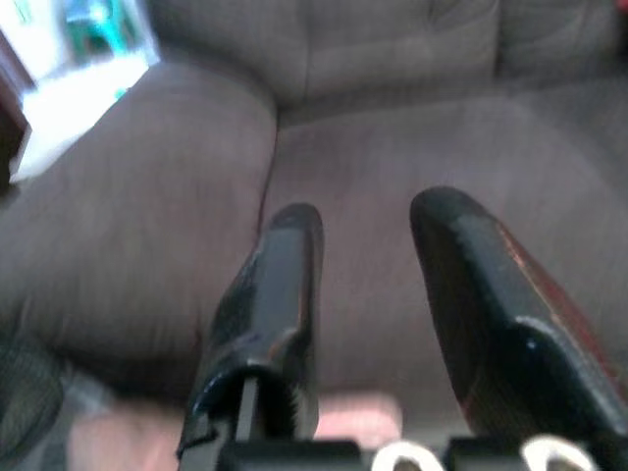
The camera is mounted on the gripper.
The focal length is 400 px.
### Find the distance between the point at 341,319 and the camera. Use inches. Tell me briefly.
The point at 341,319 appears at a camera distance of 17.5in.

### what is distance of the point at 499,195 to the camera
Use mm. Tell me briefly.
From where the picture was taken, the point at 499,195 is about 510mm away.

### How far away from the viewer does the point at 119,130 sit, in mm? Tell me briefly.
From where the picture was taken, the point at 119,130 is about 510mm away.

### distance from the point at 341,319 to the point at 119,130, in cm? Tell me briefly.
The real-world distance between the point at 341,319 and the point at 119,130 is approximately 36.9cm.

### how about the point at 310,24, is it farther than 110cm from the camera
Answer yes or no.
no

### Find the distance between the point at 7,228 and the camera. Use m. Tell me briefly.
Looking through the camera, the point at 7,228 is about 0.384m away.

